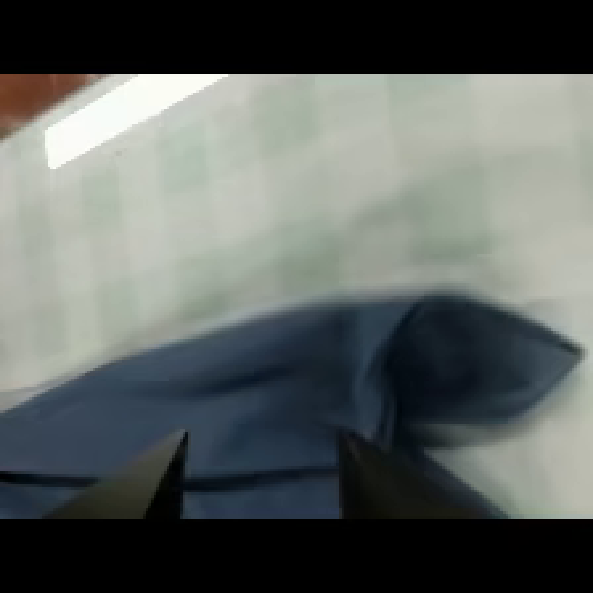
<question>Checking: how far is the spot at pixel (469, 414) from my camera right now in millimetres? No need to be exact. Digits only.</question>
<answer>281</answer>
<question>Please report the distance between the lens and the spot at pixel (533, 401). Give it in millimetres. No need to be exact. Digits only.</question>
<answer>265</answer>
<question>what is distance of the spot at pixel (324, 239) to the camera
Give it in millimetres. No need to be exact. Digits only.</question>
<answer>328</answer>
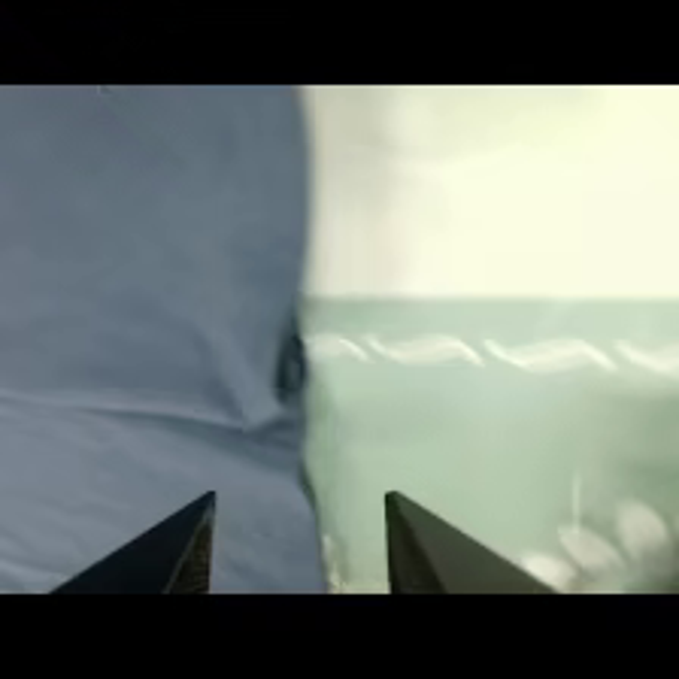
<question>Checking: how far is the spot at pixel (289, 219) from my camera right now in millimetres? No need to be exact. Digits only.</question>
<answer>218</answer>
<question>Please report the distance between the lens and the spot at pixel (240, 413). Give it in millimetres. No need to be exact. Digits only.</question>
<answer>277</answer>
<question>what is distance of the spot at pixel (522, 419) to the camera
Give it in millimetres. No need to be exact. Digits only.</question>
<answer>233</answer>
